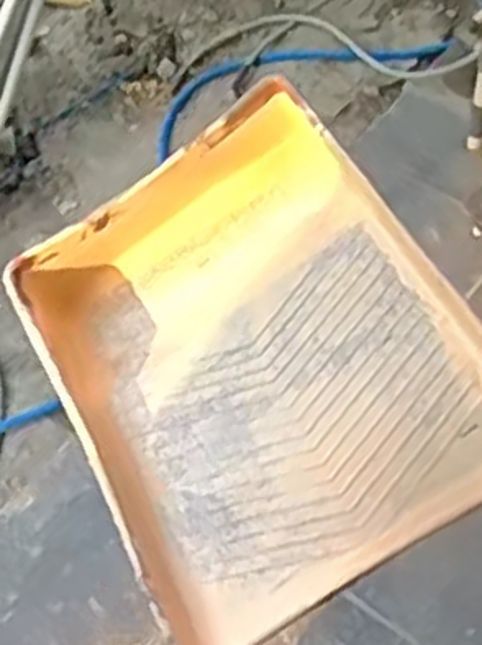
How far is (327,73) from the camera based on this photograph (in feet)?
8.75

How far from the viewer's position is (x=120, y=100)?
261.8 centimetres

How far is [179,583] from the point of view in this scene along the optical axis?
0.66m

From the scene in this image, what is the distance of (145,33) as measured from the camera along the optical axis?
2.75 metres

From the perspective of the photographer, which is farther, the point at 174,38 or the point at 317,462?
the point at 174,38

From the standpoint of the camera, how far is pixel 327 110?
2.63 metres

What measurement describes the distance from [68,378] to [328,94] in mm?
2046

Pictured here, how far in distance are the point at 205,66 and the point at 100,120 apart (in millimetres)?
310

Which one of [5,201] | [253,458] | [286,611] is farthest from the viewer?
[5,201]

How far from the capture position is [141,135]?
2.56 m

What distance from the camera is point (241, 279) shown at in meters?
0.78

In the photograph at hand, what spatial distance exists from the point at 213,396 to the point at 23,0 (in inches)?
66.42

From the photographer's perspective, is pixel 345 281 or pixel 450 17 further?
pixel 450 17

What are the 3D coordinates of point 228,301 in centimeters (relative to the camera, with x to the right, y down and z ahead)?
(-0.9, -1.7, 76.3)

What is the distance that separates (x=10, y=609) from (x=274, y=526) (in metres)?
1.12

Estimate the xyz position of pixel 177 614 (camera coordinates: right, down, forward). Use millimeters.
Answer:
(-40, 182, 641)

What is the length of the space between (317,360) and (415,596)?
41.09 inches

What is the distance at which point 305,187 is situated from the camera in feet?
2.59

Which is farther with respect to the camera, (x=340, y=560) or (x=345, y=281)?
(x=345, y=281)

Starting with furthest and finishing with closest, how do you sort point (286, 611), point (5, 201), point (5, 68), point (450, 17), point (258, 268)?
point (450, 17) > point (5, 201) > point (5, 68) > point (258, 268) > point (286, 611)

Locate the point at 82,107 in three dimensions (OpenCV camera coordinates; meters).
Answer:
(-0.417, -0.566, 2.595)

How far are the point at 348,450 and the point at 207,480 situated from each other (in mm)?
100

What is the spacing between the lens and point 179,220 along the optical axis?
82.8cm
